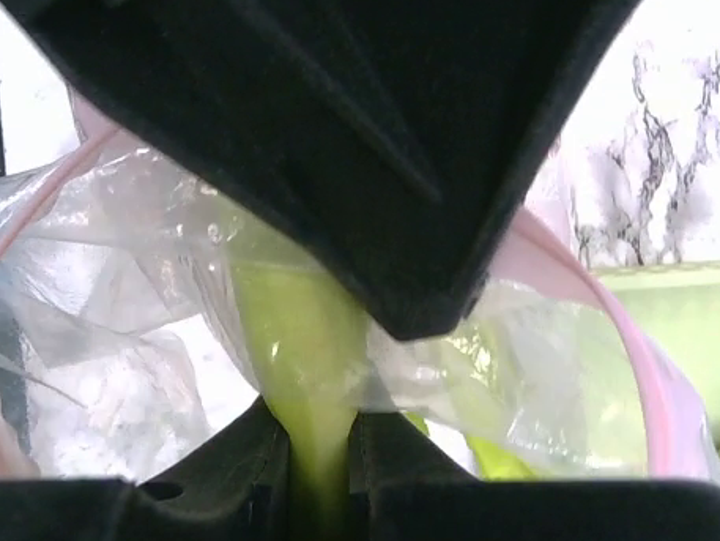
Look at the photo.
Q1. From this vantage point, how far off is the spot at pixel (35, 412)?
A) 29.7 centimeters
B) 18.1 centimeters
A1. A)

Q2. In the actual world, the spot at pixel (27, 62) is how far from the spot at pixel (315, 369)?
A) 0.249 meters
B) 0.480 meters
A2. A)

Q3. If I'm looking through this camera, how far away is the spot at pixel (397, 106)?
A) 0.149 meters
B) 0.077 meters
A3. B)

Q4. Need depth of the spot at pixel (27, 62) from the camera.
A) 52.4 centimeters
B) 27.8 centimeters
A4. B)

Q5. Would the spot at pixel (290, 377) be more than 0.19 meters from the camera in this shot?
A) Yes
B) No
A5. B)

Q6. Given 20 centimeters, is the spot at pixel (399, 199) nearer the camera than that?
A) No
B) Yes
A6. B)

